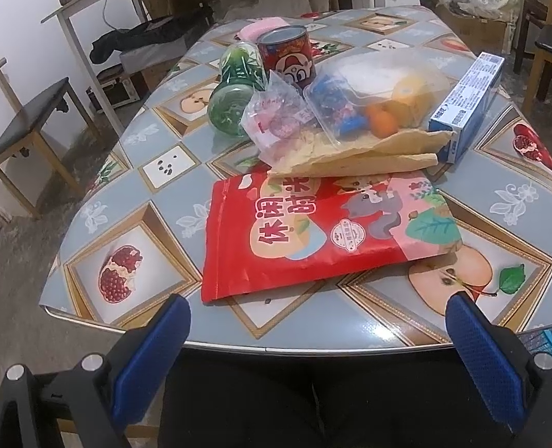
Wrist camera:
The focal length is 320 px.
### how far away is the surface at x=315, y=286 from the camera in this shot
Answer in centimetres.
about 23.8 centimetres

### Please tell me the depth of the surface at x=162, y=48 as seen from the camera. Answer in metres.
about 1.027 metres

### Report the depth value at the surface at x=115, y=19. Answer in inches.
about 48.3 inches

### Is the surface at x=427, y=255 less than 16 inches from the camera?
yep

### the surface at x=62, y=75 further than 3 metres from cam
nope

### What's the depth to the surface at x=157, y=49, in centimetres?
about 102.5 centimetres

